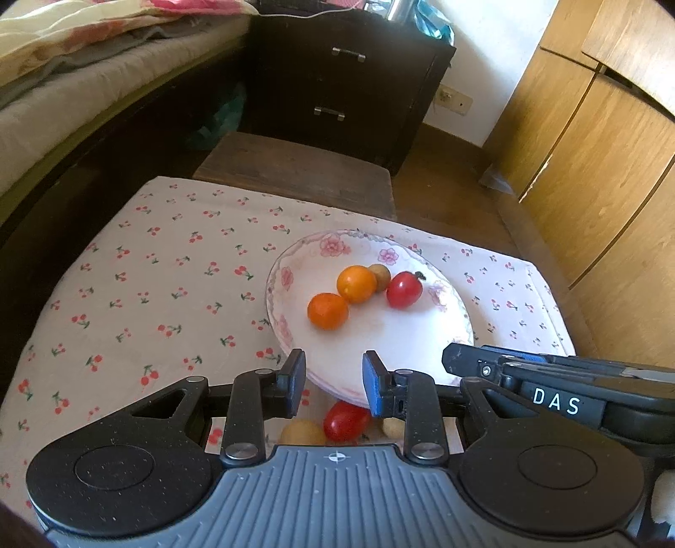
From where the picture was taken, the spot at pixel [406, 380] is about 10.3 centimetres away.
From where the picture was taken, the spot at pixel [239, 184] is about 37.6 centimetres away.
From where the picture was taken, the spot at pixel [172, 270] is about 26.1 centimetres away.
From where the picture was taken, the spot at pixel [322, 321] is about 25.2 centimetres away.
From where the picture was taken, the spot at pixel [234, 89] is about 71.7 centimetres away.
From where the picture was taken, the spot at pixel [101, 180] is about 28.2 centimetres away.
